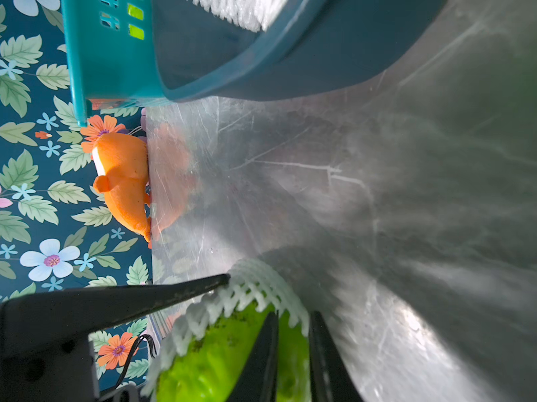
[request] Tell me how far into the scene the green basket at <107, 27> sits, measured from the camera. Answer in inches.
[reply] 5.0 in
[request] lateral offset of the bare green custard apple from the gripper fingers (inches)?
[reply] Left by 1.6 in
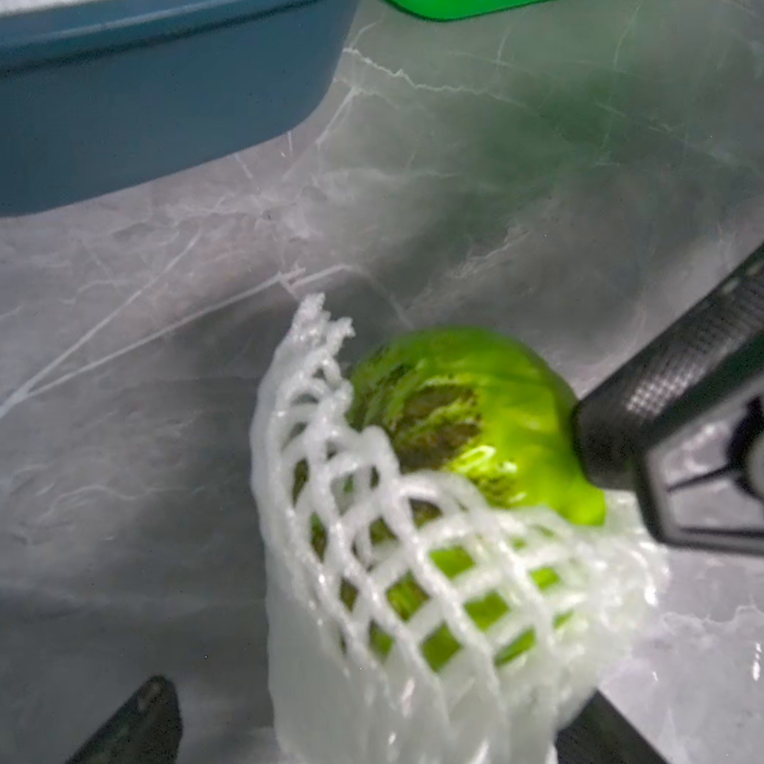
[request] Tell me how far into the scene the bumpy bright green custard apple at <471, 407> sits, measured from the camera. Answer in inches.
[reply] 3.6 in
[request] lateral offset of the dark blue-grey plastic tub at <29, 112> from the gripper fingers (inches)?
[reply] Left by 2.9 in
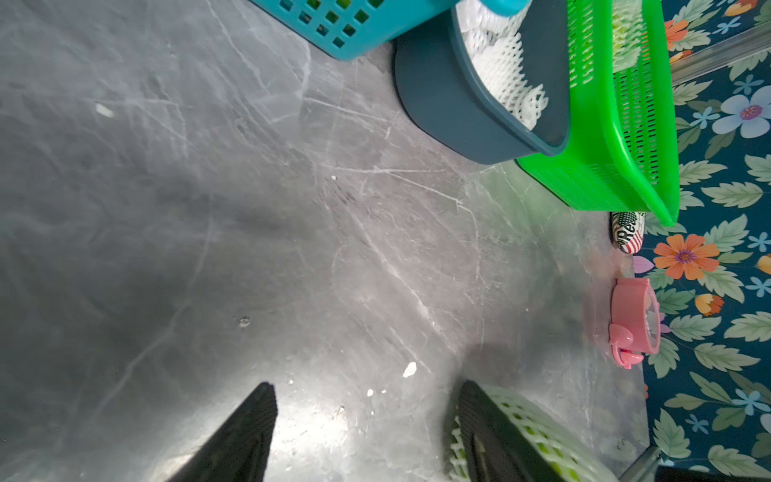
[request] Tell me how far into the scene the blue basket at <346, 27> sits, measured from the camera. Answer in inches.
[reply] 5.9 in
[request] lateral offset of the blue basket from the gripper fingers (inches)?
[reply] Left by 0.6 in
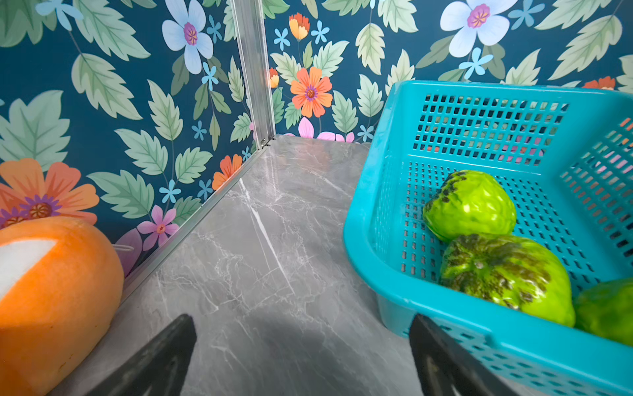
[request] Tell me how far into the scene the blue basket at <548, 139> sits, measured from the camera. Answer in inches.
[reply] 11.9 in
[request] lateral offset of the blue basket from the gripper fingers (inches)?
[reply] Right by 13.1 in
